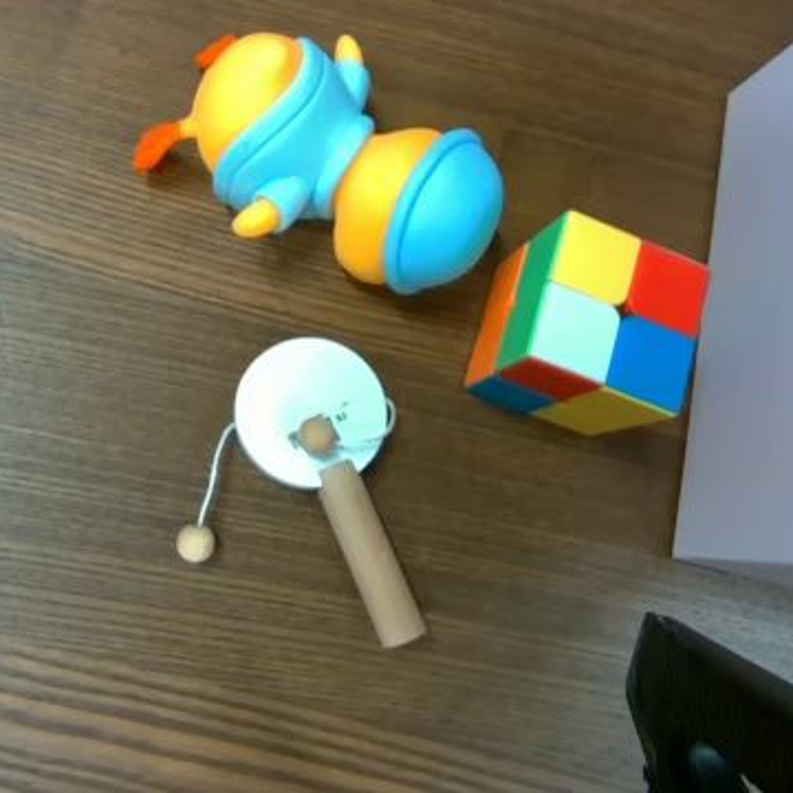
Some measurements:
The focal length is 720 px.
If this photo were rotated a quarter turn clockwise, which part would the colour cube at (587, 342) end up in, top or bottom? Bottom.
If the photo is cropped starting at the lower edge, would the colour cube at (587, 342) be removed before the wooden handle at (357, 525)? No.
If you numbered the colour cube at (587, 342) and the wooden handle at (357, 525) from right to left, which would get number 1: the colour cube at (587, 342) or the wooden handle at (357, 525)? The colour cube.
